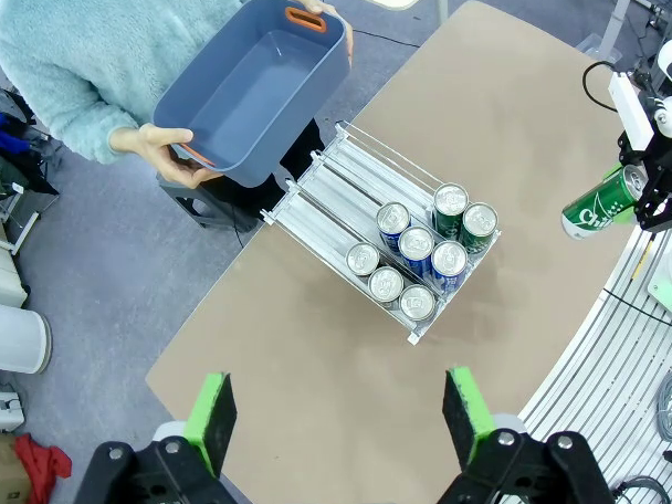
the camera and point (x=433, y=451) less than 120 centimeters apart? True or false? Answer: True.
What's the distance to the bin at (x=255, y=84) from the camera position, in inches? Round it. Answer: 25 inches.
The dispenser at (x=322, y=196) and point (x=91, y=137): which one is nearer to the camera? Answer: Point (x=91, y=137).
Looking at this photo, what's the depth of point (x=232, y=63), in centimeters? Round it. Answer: 62 centimeters.
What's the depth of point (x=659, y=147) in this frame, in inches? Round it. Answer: 11 inches.
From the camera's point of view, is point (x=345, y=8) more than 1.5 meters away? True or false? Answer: True.
